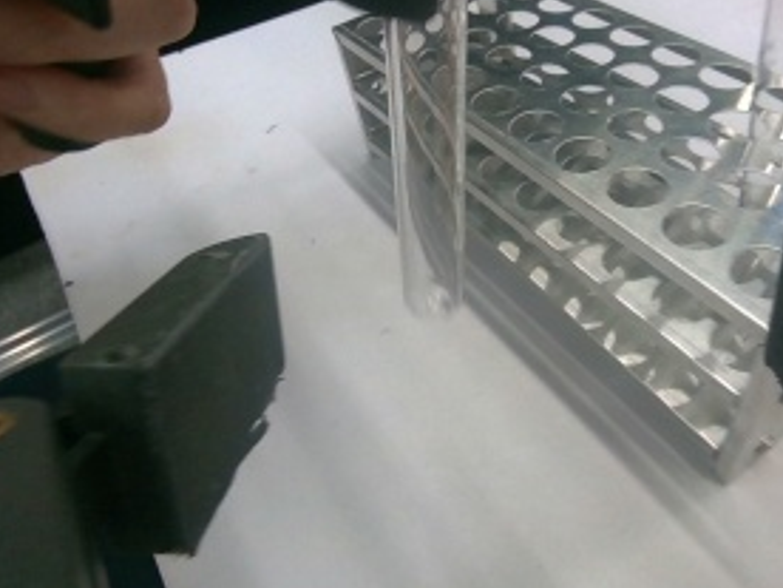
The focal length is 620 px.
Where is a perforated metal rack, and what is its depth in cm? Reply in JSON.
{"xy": [639, 208], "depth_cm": 17.9}
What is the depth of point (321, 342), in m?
0.251
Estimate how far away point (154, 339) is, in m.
0.069
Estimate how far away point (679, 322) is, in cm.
17.7
